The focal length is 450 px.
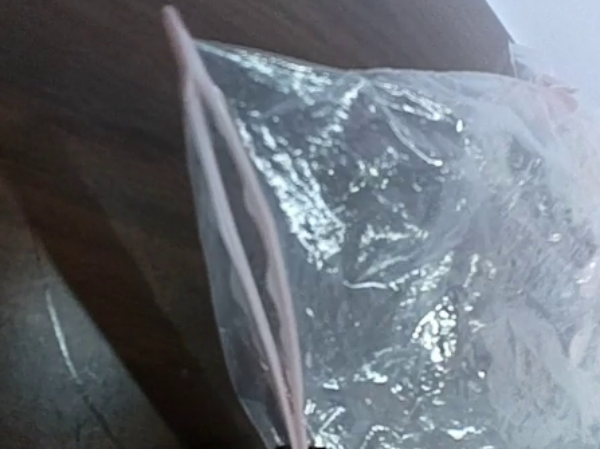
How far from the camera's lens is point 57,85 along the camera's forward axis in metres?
0.086

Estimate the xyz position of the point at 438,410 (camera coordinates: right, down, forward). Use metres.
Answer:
(0.046, 0.062, 0.136)

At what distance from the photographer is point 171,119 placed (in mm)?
107

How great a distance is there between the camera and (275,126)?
0.130m

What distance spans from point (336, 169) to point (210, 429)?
84mm

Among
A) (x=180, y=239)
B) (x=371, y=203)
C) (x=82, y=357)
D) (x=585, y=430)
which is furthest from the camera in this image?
(x=585, y=430)

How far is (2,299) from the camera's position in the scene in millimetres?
70

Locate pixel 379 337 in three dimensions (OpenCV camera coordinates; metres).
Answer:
(0.024, 0.033, 0.130)

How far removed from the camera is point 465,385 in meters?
0.148

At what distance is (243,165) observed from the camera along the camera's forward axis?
0.119 m

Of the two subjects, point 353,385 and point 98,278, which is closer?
point 98,278

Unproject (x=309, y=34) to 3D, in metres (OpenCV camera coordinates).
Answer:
(0.004, -0.072, 0.161)

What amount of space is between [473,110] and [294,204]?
4.94 inches

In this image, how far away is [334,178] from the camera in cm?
13.8

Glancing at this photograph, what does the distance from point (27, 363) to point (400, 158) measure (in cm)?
13.3

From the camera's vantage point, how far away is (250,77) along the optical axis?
0.129 metres

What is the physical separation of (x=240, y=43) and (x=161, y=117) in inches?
1.70

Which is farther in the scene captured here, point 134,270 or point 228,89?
point 228,89

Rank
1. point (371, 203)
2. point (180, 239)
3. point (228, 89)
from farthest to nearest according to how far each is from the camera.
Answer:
point (371, 203), point (228, 89), point (180, 239)

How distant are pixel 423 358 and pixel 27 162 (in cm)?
12.5

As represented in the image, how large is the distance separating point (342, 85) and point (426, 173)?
4.6 centimetres

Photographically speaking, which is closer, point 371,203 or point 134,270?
point 134,270

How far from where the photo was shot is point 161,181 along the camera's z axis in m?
0.102
